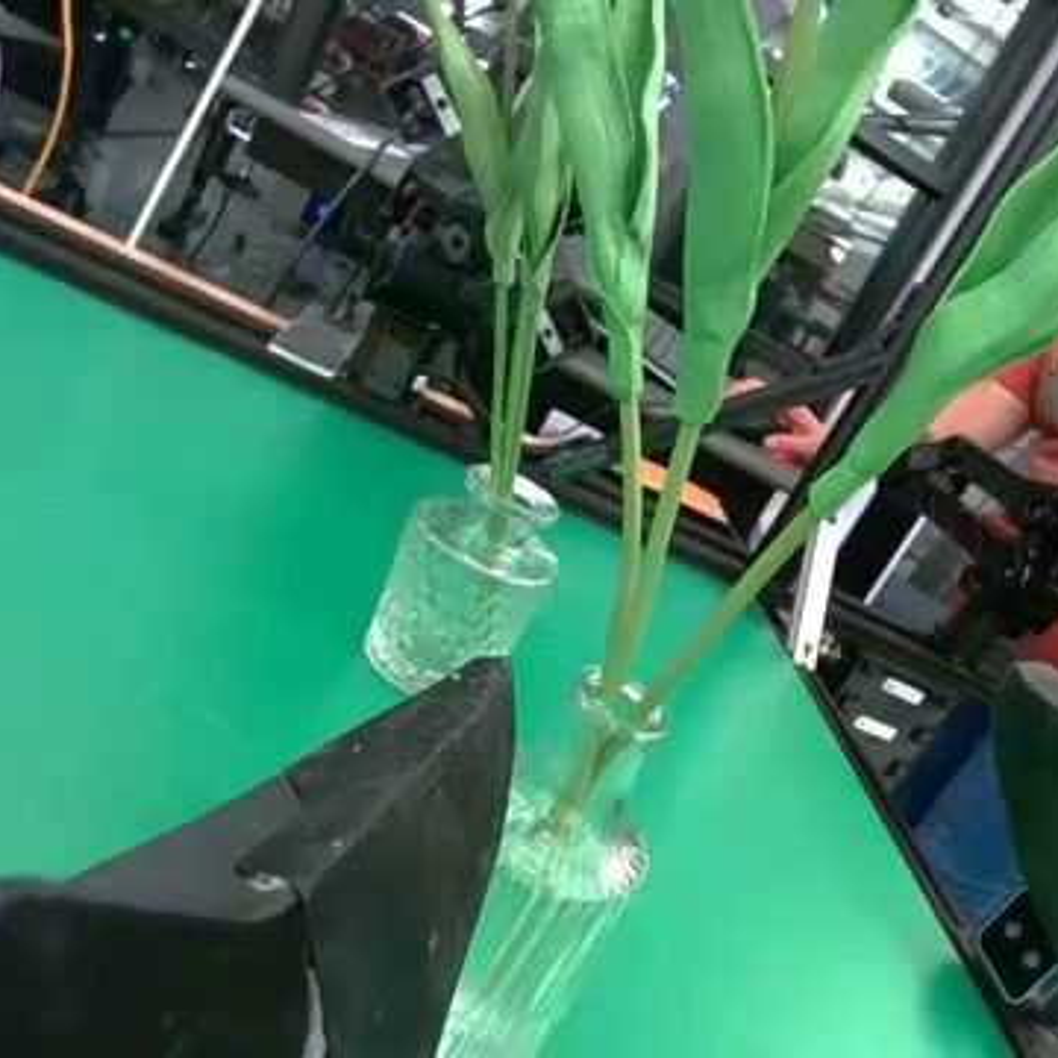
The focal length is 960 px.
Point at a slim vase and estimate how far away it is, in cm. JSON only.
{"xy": [471, 562], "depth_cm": 42.2}
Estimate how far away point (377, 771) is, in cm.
7.5
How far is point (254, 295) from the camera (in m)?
0.82
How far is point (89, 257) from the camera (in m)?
0.68
